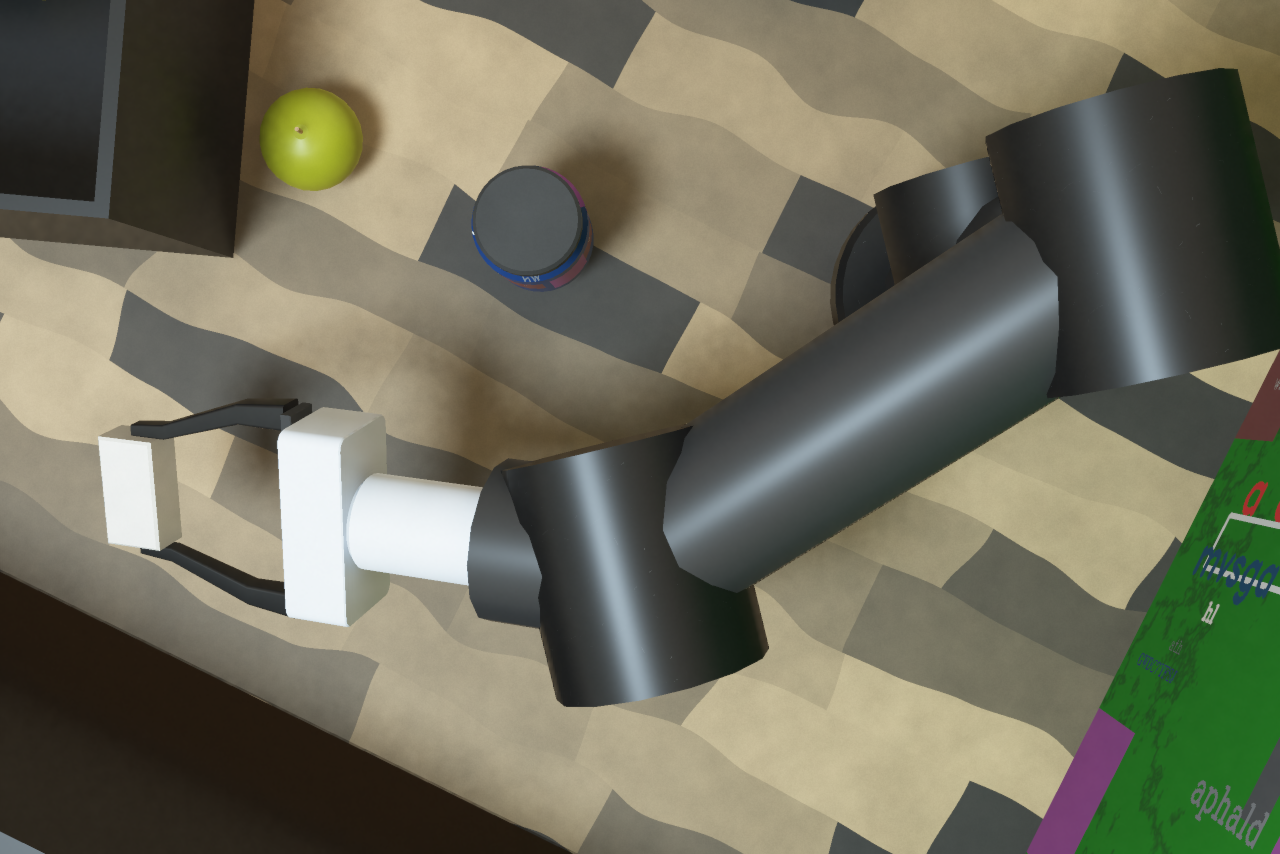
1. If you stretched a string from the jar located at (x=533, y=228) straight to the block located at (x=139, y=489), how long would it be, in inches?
9.8 in
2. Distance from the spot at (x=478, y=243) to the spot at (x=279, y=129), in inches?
6.0 in
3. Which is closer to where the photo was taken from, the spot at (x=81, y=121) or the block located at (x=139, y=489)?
the block located at (x=139, y=489)
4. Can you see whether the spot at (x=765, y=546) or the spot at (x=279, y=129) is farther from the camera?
the spot at (x=279, y=129)
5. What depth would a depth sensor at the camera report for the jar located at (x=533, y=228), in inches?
33.3 in
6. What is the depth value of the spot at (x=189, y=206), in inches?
33.9 in
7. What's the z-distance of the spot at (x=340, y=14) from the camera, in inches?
37.6 in
